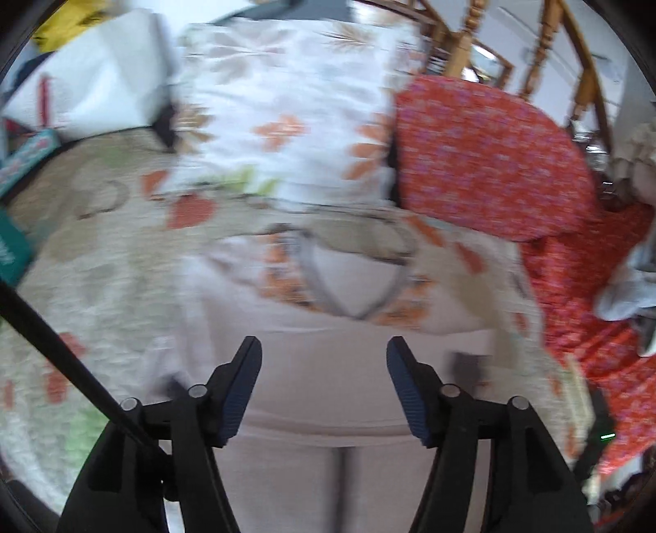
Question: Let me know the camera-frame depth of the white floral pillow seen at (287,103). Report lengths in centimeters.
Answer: 34.7 centimetres

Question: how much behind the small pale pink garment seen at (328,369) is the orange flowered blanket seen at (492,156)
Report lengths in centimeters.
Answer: 17.8 centimetres

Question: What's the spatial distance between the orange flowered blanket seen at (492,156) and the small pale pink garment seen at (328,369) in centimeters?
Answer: 56.6 centimetres

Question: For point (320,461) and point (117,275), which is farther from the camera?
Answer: Point (117,275)

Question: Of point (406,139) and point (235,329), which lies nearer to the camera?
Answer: Point (235,329)

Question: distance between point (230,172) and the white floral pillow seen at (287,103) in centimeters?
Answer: 15.5 centimetres

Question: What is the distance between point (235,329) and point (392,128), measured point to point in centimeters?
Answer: 46.8 centimetres

